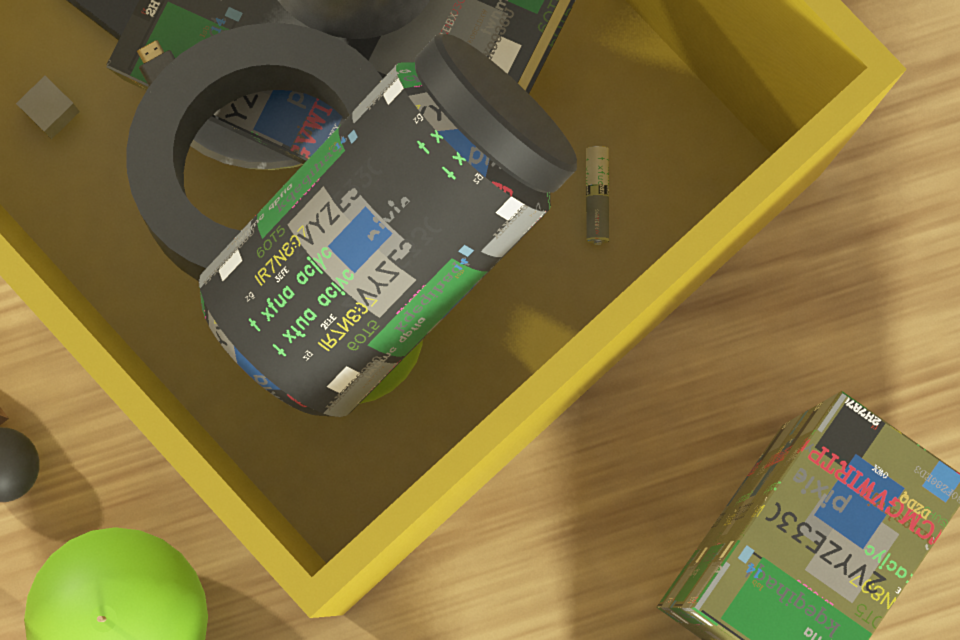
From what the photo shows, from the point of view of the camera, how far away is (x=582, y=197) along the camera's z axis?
1088 millimetres

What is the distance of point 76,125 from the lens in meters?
1.091

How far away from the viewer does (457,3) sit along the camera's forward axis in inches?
39.52

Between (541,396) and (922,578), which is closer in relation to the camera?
(541,396)

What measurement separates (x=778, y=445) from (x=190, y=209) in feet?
0.899

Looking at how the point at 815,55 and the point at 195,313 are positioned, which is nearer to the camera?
the point at 815,55

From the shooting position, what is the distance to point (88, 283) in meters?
1.082

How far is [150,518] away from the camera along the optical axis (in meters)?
1.073

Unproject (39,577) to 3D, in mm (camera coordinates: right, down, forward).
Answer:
(-191, 112, 1016)

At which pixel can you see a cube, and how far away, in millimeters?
[48,107], 1074 millimeters

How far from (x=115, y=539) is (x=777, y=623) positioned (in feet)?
0.978

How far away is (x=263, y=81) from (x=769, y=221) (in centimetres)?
24.7

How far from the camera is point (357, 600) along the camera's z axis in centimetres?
105.6

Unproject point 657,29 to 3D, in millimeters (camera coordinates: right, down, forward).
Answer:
(83, -135, 1091)

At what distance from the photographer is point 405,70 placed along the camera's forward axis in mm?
874

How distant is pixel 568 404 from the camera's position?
1.050 m

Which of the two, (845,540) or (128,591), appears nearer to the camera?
(845,540)

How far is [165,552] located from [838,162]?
1.175ft
